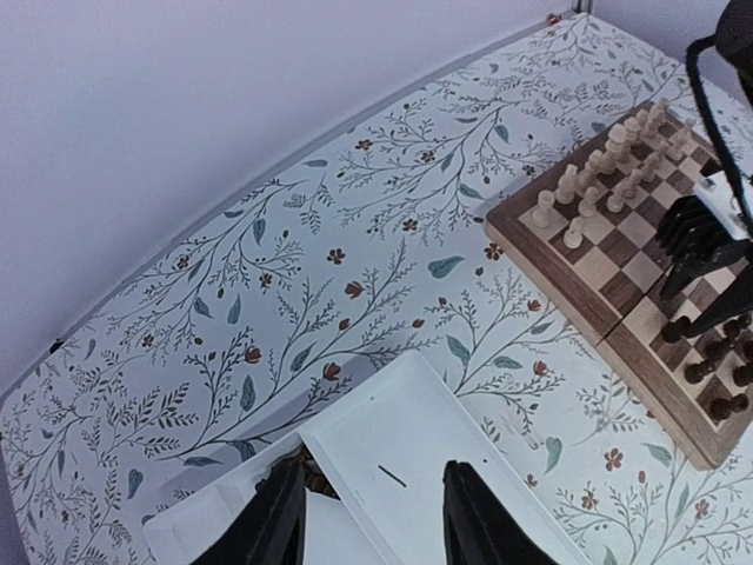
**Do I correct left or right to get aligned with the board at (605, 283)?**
Right

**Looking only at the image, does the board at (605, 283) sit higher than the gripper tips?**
Yes

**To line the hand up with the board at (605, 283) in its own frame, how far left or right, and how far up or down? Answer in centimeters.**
Right 18.1 centimeters, then down 3.8 centimeters

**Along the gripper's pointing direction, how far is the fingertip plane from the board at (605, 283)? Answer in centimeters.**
Approx. 18.9 centimeters

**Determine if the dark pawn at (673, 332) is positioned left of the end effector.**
No

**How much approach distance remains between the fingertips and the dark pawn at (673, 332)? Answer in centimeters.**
Approx. 13.8 centimeters

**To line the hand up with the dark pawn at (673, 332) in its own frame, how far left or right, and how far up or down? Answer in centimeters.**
Right 22.3 centimeters, then down 5.4 centimeters

